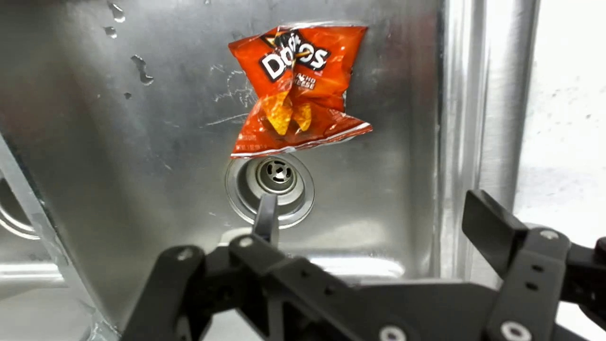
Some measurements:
Straight-line distance, the surface at x=473, y=173 to the surface at x=322, y=41: 17.6 cm.
Of the surface at x=473, y=173 and the surface at x=258, y=55, the more remote from the camera is the surface at x=258, y=55.
Judging by eye, the surface at x=322, y=41 is 32.2 cm from the camera.
The distance from the camera to the surface at x=189, y=14 minus the distance to the surface at x=505, y=289 comes out to 26.3 cm.
The surface at x=165, y=129 is at a depth of 40.9 cm.
